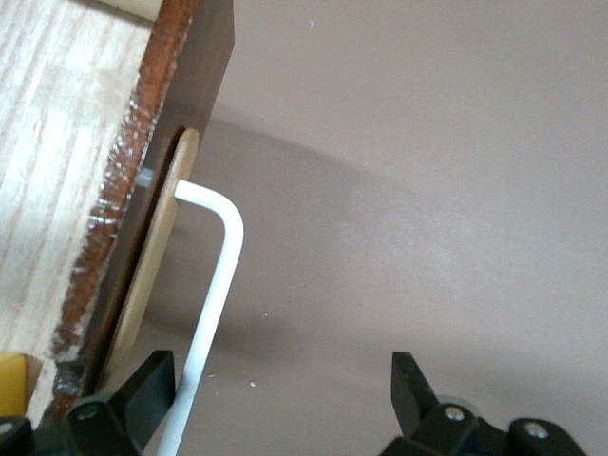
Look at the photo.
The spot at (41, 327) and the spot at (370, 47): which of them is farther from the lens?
the spot at (370, 47)
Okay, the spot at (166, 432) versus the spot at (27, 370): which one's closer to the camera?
the spot at (166, 432)
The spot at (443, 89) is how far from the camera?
approx. 30.9 centimetres
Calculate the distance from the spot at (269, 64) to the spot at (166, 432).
approx. 26.3 centimetres
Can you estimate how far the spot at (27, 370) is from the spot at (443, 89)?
approx. 34.0 centimetres
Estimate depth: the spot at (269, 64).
approx. 29.5 centimetres
